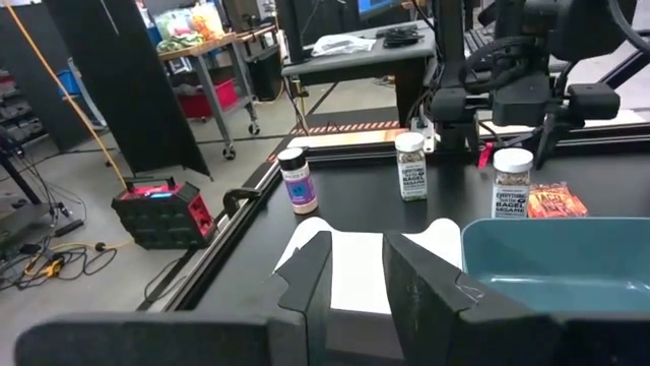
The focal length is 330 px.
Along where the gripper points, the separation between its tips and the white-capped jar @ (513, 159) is 12 inches.
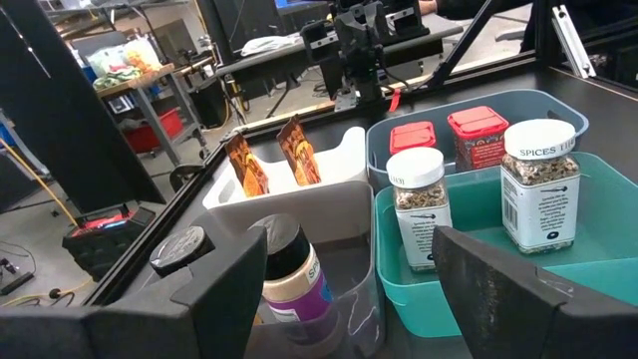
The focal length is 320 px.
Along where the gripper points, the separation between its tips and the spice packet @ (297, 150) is 11 inches.
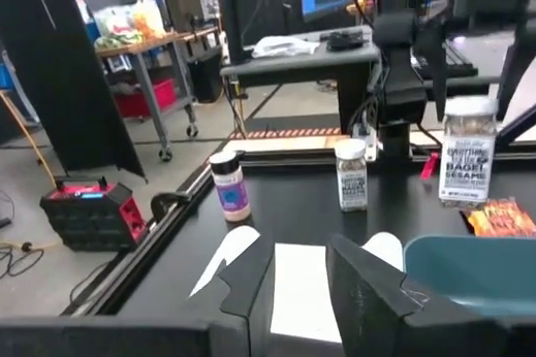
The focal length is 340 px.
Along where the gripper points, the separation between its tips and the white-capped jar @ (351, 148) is 15 inches.
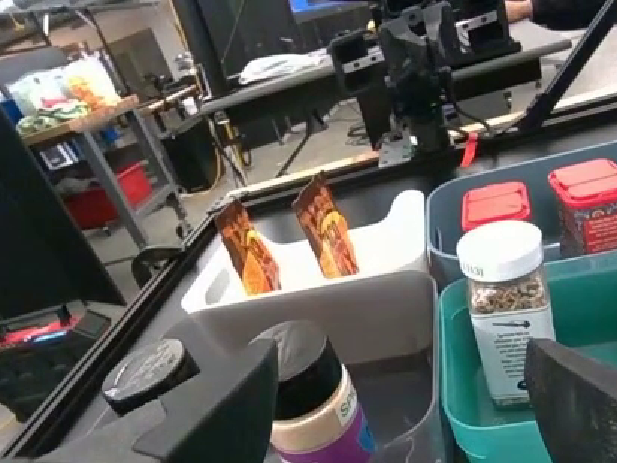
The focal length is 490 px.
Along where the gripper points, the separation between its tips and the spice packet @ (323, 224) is 11 inches.
